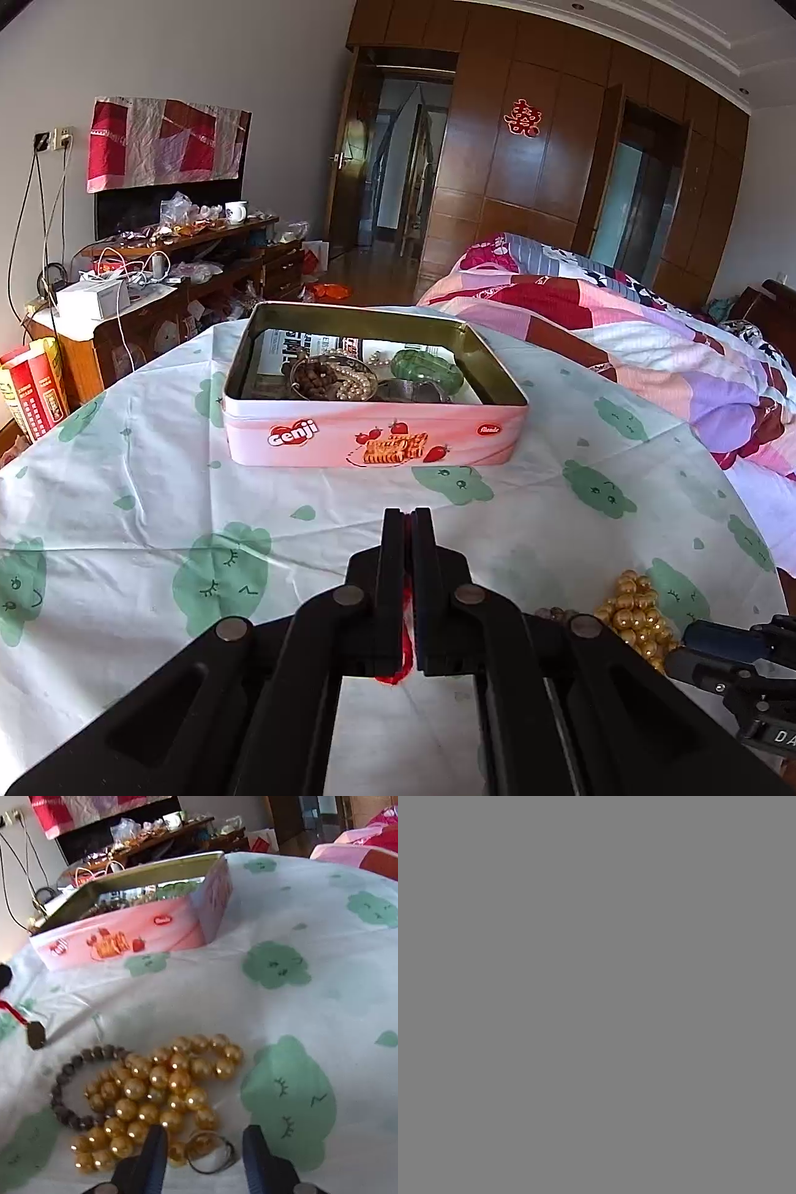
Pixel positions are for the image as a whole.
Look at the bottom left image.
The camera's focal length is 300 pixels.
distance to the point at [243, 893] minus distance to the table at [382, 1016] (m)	0.181
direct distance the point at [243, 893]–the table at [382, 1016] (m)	0.225
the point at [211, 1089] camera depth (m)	0.142
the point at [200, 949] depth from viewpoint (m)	0.255
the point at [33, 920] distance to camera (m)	1.379
